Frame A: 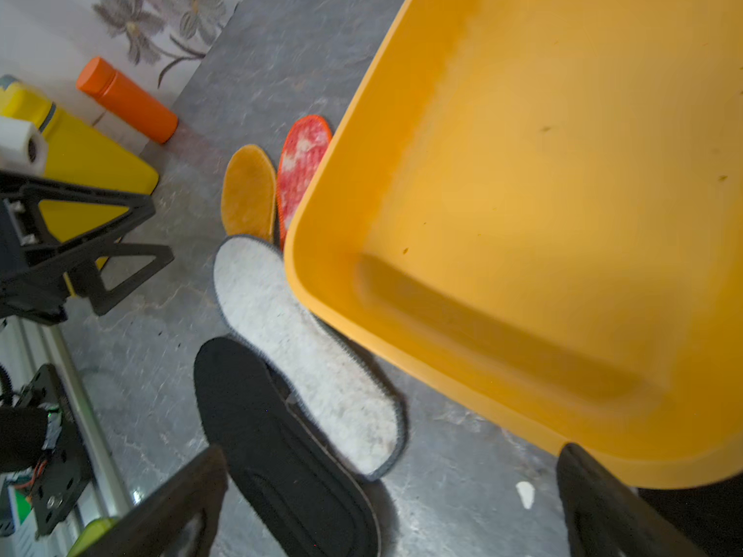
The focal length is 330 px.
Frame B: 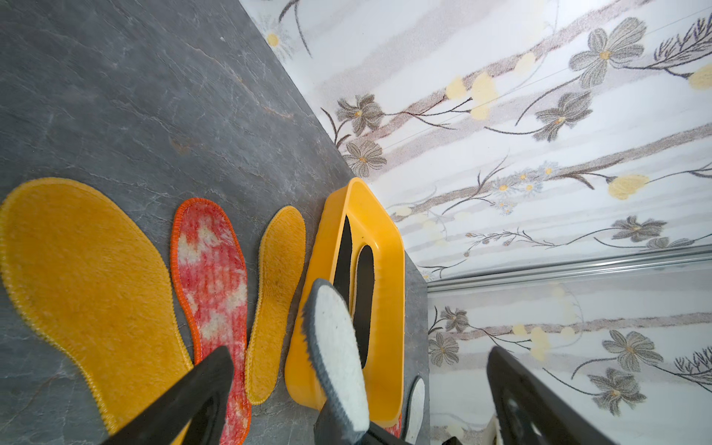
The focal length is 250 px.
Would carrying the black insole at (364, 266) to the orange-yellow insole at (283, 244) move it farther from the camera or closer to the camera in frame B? closer
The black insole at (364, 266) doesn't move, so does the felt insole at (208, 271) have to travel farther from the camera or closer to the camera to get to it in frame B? farther
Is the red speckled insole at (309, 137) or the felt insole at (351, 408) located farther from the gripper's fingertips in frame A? red speckled insole
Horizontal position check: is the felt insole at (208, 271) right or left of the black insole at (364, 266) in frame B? left
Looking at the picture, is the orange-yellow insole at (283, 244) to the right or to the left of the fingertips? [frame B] left
